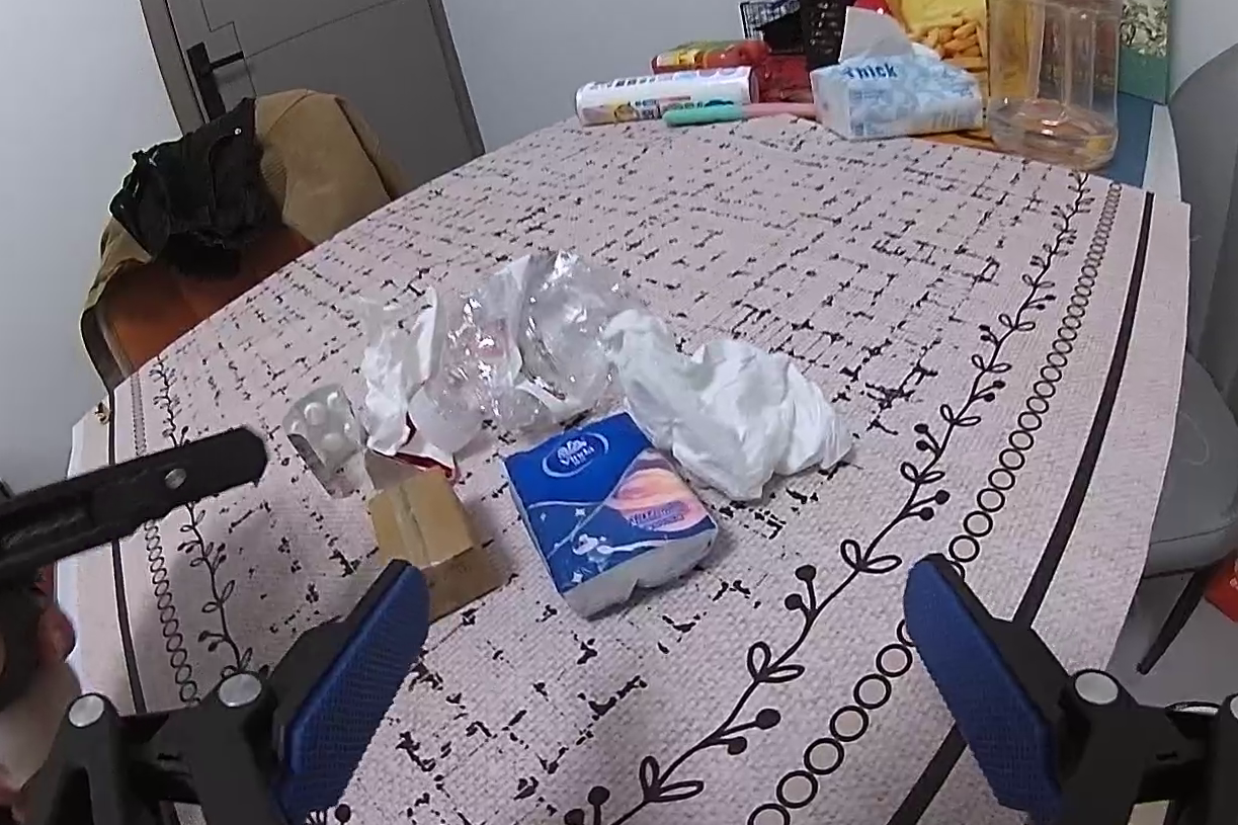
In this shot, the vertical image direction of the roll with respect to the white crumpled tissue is up.
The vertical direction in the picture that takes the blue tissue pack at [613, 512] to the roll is up.
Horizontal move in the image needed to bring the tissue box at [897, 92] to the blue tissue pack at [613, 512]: left.
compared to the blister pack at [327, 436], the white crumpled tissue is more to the right in this shot.
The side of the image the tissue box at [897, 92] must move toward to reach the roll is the left.
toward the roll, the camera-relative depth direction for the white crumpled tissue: farther
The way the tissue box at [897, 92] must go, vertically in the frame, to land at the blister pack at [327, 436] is down.
